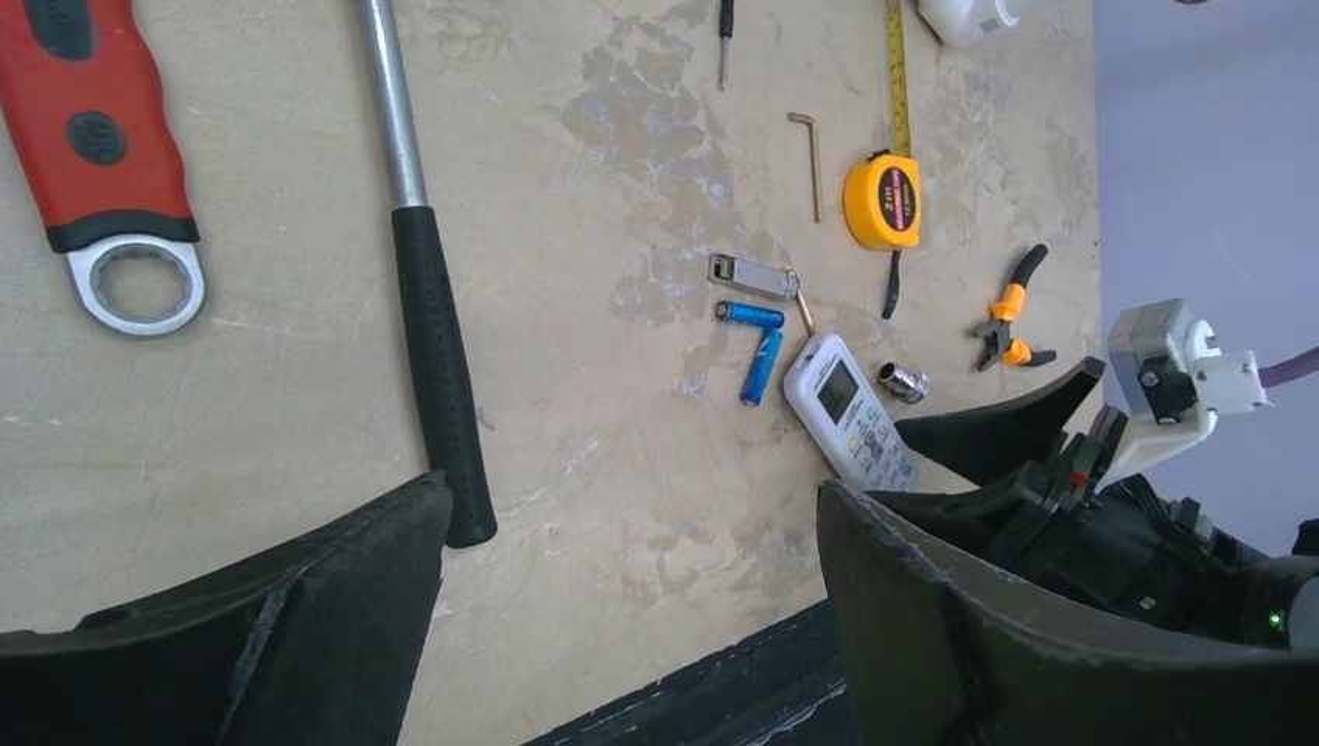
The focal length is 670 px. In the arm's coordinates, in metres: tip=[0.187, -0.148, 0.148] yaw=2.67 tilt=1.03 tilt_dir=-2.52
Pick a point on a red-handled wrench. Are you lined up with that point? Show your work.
Red-handled wrench: at (80, 78)
Spot straight below the gripper: (443, 448)
Gap right in the image ≈ -0.103 m
Gap up in the image ≈ 0.105 m
Image right, in the arm's axes = (cos(yaw), sin(yaw)) = (cos(2.67), sin(2.67)) = (-0.891, 0.454)
Image up, in the arm's axes = (-sin(yaw), cos(yaw)) = (-0.454, -0.891)
Move = gap right × image right + gap up × image up = -0.103 × (-0.891, 0.454) + 0.105 × (-0.454, -0.891) = (0.044, -0.140) m
Goal = tip + move = (0.187, -0.148) + (0.044, -0.140) = (0.231, -0.288) m
Distance to move = √(0.044² + (-0.140)²) = 0.147 m
Lined up (within 0.02 m)? 0.147 ≥ 0.02, so no
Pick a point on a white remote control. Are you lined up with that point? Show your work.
White remote control: at (826, 387)
Spot straight below the gripper: (443, 448)
Gap right in the image ≈ 0.211 m
Gap up in the image ≈ 0.024 m
Image right, in the arm's axes = (cos(yaw), sin(yaw)) = (cos(2.67), sin(2.67)) = (-0.891, 0.454)
Image up, in the arm's axes = (-sin(yaw), cos(yaw)) = (-0.454, -0.891)
Move = gap right × image right + gap up × image up = 0.211 × (-0.891, 0.454) + 0.024 × (-0.454, -0.891) = (-0.199, 0.074) m
Goal = tip + move = (0.187, -0.148) + (-0.199, 0.074) = (-0.012, -0.074) m
Distance to move = √((-0.199)² + 0.074²) = 0.212 m
Lined up (within 0.02 m)? 0.212 ≥ 0.02, so no
